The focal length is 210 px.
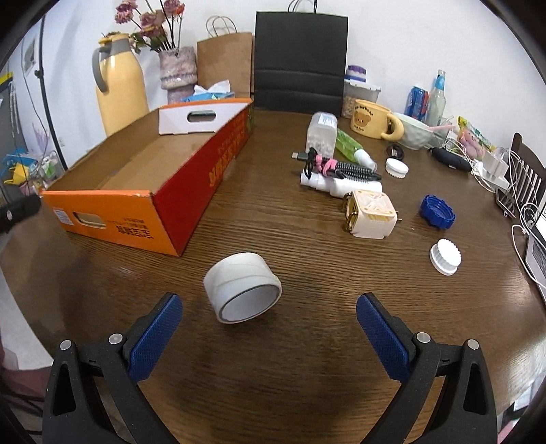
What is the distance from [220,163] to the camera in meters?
0.236

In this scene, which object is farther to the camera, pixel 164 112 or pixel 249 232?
pixel 164 112

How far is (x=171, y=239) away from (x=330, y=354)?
146 mm

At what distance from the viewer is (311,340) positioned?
0.418ft

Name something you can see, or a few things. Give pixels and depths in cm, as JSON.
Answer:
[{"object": "white tape roll", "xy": [242, 287], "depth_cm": 10.8}]

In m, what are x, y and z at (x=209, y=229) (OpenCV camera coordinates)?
(-0.058, -0.003, 0.198)

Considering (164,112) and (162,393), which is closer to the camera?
(162,393)

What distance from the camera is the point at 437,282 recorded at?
15.3cm

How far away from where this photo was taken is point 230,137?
0.822ft

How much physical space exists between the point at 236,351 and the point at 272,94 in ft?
1.951

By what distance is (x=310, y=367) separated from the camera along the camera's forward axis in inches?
4.49

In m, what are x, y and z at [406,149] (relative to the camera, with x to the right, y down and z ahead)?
(0.323, -0.195, 0.389)

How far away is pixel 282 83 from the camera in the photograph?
0.470 m

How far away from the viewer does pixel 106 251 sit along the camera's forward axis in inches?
6.83

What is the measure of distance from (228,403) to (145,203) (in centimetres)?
14.1

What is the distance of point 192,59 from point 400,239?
0.744 m

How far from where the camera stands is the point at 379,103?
20.76 inches

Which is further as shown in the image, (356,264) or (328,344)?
(356,264)
